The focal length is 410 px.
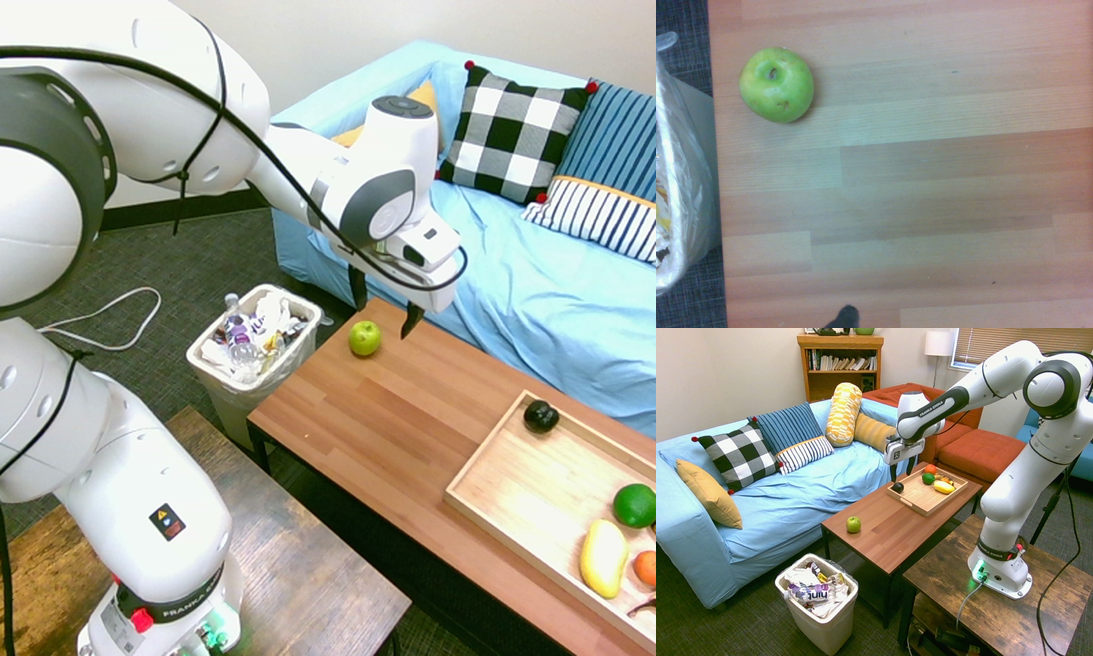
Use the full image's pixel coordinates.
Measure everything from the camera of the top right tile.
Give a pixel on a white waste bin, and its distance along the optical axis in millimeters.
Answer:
(675, 191), 526 millimeters

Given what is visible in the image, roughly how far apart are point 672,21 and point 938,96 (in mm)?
803

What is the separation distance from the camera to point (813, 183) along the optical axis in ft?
1.461

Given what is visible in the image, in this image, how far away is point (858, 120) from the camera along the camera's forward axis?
1.461 ft

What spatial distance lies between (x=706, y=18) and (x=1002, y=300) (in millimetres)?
892

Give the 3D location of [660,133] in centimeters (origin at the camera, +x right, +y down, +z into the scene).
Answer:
(-27.3, -3.4, 53.0)

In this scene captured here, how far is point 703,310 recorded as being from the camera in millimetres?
935

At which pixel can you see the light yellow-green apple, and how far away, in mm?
(776,84), 386 mm

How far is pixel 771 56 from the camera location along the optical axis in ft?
1.282

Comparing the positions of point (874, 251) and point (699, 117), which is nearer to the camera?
point (874, 251)

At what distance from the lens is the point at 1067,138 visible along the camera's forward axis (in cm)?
43.6

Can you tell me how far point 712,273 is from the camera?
3.071ft

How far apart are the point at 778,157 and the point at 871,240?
13.4 centimetres

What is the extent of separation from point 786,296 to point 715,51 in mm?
274

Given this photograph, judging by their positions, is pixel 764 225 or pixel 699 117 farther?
pixel 699 117

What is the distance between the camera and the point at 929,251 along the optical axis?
0.438m

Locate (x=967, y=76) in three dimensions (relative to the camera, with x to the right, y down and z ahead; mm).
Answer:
(98, -88, 442)

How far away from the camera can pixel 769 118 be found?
0.402 m
